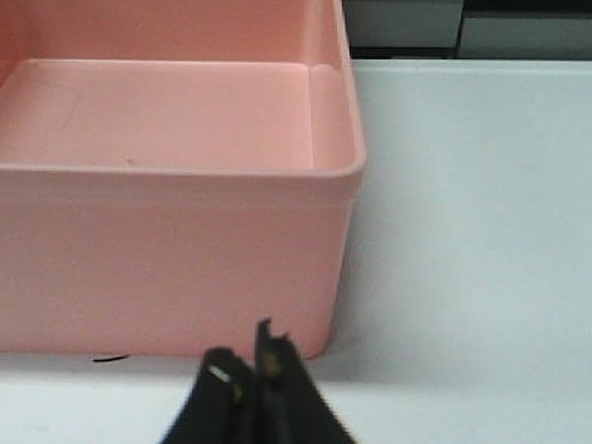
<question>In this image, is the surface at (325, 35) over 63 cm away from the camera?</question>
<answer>No.</answer>
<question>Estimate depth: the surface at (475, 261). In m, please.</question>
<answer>Around 0.388 m.</answer>
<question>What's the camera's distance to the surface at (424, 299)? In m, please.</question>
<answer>Around 0.362 m.</answer>
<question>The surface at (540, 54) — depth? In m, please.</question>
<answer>Around 0.595 m.</answer>
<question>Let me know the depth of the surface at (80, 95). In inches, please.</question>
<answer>Around 20.1 in.</answer>
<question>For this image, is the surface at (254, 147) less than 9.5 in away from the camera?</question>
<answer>No.</answer>
